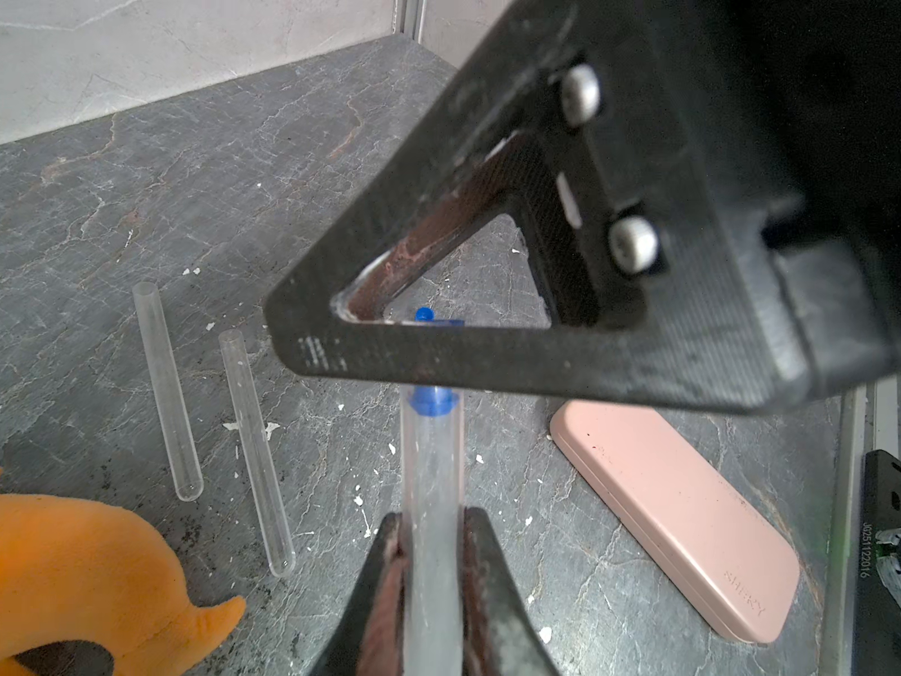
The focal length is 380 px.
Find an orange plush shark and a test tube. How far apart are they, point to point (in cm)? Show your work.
Orange plush shark: at (17, 571), depth ≈ 15.2 cm
Test tube: at (235, 355), depth ≈ 26.8 cm
Difference across the image ≈ 7.7 cm
Depth difference = 26.8 - 15.2 = 11.6 cm
Total distance = sqrt(difference across the image^2 + depth difference^2) = sqrt(7.7^2 + 11.6^2) = 13.9 cm
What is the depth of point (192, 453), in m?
0.227
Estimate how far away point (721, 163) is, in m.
0.048
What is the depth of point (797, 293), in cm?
4.6
